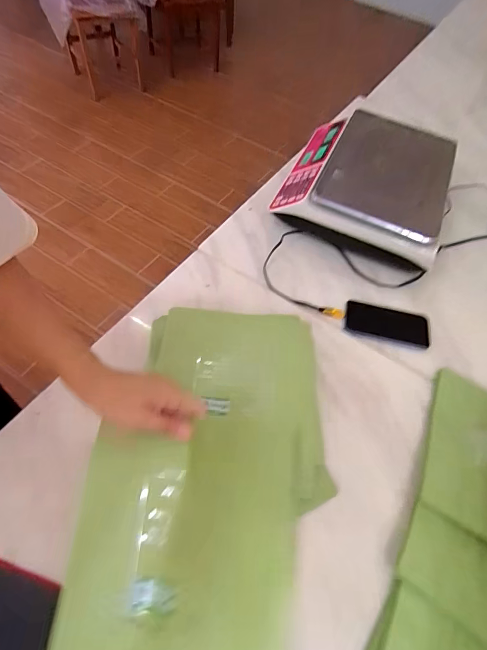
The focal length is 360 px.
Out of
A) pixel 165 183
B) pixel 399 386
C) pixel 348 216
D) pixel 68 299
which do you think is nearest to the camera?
pixel 399 386

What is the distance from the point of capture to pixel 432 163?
2.425ft

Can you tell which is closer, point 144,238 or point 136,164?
point 144,238

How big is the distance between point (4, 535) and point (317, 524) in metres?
0.376

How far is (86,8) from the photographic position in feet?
5.401

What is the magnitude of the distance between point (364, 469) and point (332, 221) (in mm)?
416

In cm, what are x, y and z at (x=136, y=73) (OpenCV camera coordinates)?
(-65.5, -153.6, 222.4)

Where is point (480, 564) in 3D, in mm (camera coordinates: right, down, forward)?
(282, 285, 434)

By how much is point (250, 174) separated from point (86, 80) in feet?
3.784

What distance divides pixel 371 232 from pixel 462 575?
0.508m

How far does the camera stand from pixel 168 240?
1656mm

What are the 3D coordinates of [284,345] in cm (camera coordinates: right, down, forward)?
(6.2, 3.2, 55.7)

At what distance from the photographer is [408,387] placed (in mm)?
566

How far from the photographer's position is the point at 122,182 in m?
1.828

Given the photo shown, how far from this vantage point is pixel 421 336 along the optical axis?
0.615m

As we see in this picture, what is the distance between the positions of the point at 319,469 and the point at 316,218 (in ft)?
1.410

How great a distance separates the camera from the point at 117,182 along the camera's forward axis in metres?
1.814

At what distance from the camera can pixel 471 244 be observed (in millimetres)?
754

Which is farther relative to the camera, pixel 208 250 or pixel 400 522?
pixel 208 250

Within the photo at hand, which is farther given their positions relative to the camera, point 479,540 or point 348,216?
point 348,216

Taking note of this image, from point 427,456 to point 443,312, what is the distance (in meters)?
0.272

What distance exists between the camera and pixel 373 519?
1.499 feet

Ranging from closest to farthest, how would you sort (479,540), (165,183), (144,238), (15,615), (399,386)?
(15,615)
(479,540)
(399,386)
(144,238)
(165,183)
